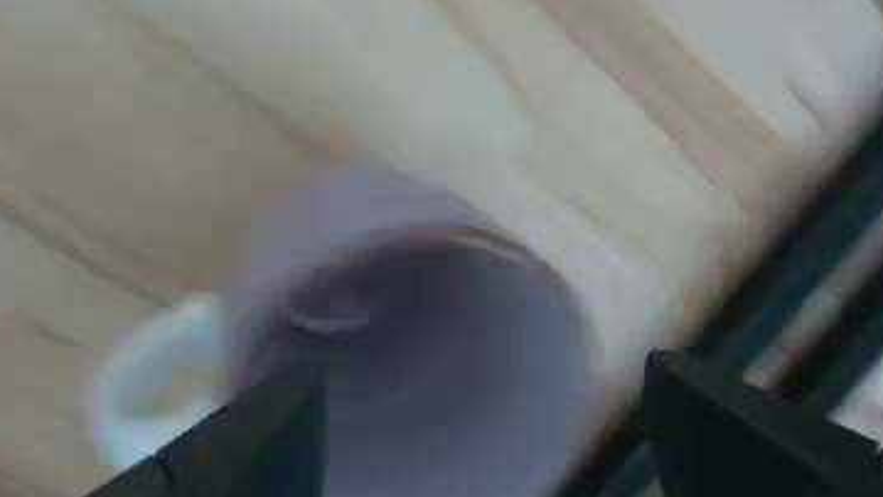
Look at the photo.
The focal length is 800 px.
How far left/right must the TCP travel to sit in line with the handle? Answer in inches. From here, 3.4in left.
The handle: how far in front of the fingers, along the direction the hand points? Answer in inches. Estimated 5.5in.
